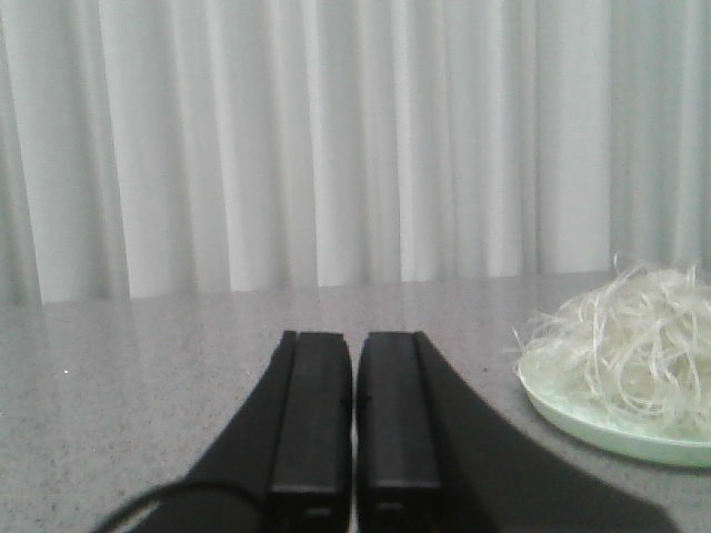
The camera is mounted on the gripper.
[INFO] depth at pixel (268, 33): 77.3 centimeters
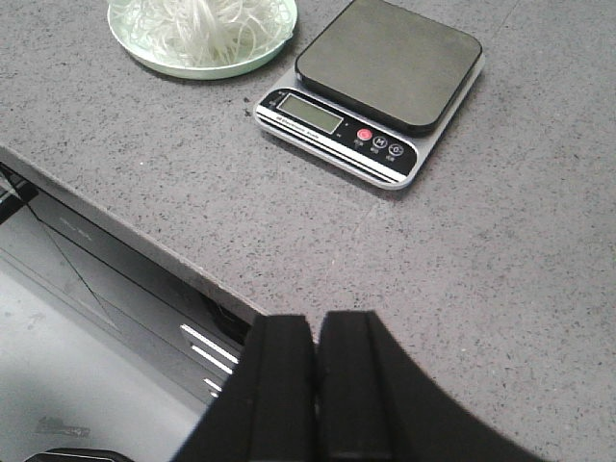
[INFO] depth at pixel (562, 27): 53.8 centimeters
